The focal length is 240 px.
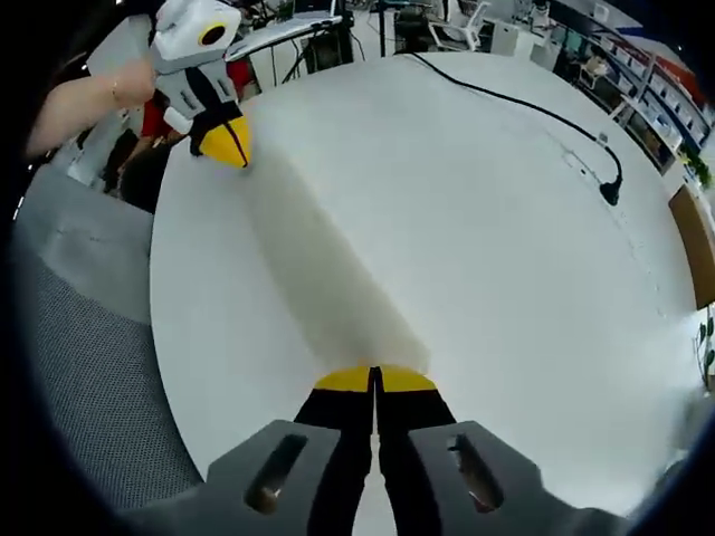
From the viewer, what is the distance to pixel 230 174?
0.26 metres

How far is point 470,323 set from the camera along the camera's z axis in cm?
16.1

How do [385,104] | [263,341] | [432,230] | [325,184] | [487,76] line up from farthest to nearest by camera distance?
[487,76], [385,104], [325,184], [432,230], [263,341]

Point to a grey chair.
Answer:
(78, 335)

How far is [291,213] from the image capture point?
0.705ft

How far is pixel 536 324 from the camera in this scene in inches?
6.02

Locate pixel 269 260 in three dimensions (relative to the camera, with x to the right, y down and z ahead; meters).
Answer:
(-0.086, -0.002, 0.196)

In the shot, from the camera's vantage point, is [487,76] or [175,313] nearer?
[175,313]

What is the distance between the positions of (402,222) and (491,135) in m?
0.19

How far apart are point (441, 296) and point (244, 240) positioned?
0.611ft

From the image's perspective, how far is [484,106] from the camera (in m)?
0.28

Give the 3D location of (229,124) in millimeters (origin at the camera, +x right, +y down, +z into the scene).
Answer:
(-124, -124, 158)

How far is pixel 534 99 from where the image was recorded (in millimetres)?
309

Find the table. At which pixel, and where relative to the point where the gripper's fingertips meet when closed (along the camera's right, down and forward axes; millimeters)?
(469,223), offset (79, -90, 67)

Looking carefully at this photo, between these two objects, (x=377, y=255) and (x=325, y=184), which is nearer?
(x=377, y=255)

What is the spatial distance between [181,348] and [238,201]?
0.17m

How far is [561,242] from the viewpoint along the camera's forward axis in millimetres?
179

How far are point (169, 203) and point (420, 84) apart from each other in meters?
0.46

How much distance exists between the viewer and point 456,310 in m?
0.17
